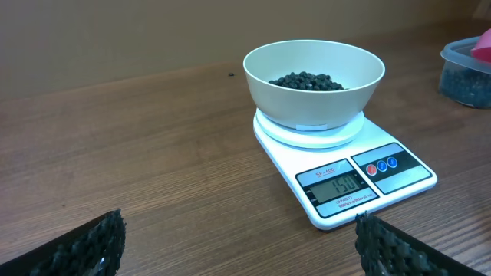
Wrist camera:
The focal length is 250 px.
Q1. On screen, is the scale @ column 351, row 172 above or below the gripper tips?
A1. Above.

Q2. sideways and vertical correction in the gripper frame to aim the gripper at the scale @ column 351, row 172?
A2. Right 115mm; down 79mm.

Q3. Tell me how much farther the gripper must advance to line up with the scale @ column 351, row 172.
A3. Roughly 156mm.

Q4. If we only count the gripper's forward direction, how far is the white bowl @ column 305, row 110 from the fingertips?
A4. Roughly 179mm.

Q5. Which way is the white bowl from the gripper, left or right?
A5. Right.

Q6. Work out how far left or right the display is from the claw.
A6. Right 100mm.

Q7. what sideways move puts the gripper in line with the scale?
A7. Right 115mm.

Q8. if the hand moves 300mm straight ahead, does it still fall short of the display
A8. No.

